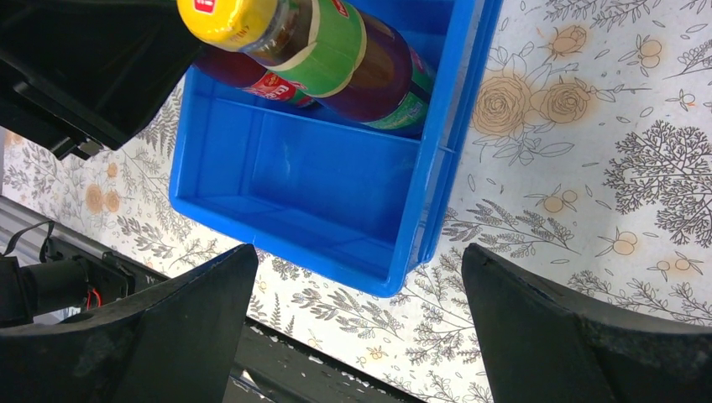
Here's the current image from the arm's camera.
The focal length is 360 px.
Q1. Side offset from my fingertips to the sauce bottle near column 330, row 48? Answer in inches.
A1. Left 0.4 in

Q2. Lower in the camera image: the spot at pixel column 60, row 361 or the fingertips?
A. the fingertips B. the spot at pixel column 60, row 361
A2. B

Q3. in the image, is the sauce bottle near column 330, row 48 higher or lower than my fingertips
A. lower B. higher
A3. B

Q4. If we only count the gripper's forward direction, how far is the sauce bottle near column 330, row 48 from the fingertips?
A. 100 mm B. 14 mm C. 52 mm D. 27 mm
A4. C

